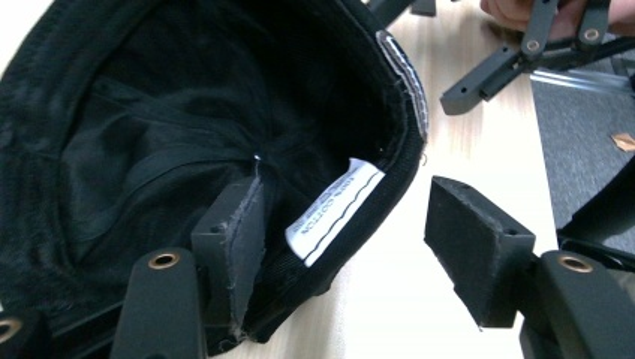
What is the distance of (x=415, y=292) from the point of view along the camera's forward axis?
0.17 metres

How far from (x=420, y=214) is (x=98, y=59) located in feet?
0.65

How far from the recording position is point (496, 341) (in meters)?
0.16

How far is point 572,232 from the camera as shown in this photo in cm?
42.1

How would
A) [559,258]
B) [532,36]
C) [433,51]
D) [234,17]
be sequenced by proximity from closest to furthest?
[559,258], [532,36], [234,17], [433,51]

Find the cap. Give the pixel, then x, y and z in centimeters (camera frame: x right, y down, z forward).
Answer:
[150,112], at (-9.3, -3.7, 18.1)

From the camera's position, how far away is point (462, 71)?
242mm

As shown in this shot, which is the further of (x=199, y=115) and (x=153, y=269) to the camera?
(x=199, y=115)

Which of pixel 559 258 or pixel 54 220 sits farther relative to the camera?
pixel 54 220

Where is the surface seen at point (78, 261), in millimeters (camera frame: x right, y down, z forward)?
(-112, 39, 152)

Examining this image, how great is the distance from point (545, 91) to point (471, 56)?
3.762ft

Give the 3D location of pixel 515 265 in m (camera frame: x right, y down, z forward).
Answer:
(0.043, 0.018, 0.068)

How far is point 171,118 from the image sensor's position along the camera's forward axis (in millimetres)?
182

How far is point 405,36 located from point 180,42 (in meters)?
0.17

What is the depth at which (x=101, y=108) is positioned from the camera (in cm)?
17.8

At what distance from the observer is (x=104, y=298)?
0.457 ft

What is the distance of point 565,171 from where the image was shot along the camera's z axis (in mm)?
981

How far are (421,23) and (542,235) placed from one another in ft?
0.61

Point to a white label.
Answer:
(330,208)
